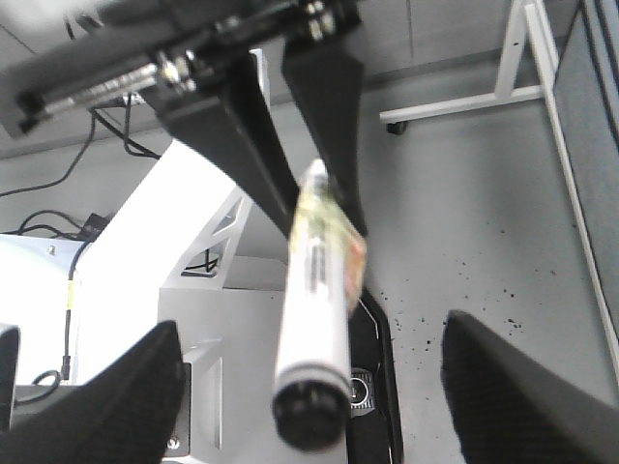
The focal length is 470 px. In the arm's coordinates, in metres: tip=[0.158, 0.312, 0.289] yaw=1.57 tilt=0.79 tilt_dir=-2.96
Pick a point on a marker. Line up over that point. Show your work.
Marker: at (315, 318)
Spot straight below the gripper: (316, 350)
Offset right in the image ≈ 0.005 m
Offset up in the image ≈ 0.003 m
Image right, in the arm's axes = (cos(yaw), sin(yaw)) = (cos(1.57), sin(1.57)) = (0.001, 1.000)
Image up, in the arm's axes = (-sin(yaw), cos(yaw)) = (-1.000, 0.001)
Move = offset right * image right + offset up * image up = 0.005 * (0.001, 1.000) + 0.003 * (-1.000, 0.001) = (-0.003, 0.005) m
Target = tip + move = (0.158, 0.312) + (-0.003, 0.005) = (0.155, 0.317) m
Length of the move = sqrt((-0.003)^2 + 0.005^2) = 0.006 m
Lined up before moving (within 0.02 m)? 0.006 < 0.02, so yes
